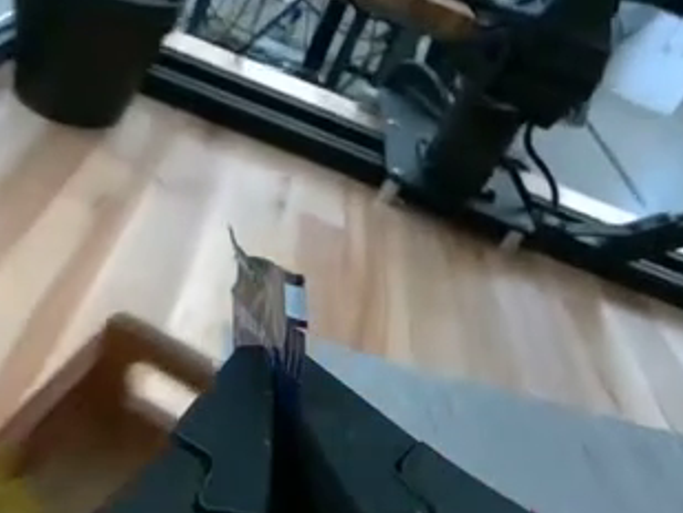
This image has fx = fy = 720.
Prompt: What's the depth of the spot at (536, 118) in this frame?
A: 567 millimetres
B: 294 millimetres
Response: A

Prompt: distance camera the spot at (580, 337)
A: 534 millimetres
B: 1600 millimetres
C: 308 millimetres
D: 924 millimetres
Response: A

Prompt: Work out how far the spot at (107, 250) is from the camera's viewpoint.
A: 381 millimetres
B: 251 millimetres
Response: A

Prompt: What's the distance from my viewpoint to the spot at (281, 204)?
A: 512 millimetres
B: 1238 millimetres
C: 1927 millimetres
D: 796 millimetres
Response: A

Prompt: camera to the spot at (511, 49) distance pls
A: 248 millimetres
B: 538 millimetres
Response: B

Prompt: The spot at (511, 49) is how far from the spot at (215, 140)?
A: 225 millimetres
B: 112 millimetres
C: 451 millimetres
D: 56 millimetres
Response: A

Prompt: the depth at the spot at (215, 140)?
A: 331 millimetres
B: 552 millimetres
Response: B

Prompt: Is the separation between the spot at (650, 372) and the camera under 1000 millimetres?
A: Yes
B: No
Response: A

